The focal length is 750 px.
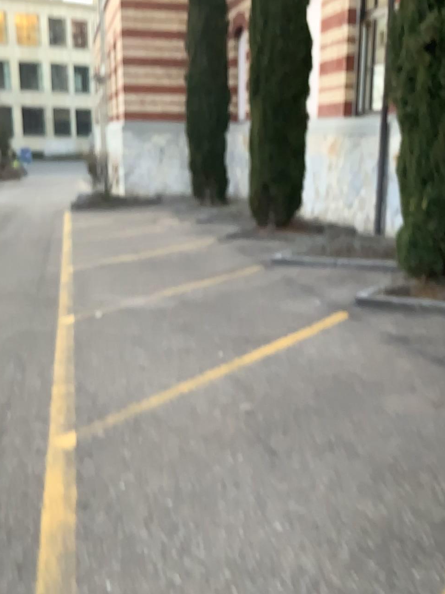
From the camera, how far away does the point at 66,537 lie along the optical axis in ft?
9.85

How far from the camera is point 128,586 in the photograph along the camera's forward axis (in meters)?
2.63

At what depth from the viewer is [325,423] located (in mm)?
4237

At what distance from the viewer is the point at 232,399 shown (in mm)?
4705

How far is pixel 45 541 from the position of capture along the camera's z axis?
2959mm

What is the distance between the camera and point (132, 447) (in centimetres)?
396

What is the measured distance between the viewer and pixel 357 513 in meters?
3.12

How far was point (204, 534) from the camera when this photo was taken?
9.78ft

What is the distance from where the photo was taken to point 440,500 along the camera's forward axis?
3.24m
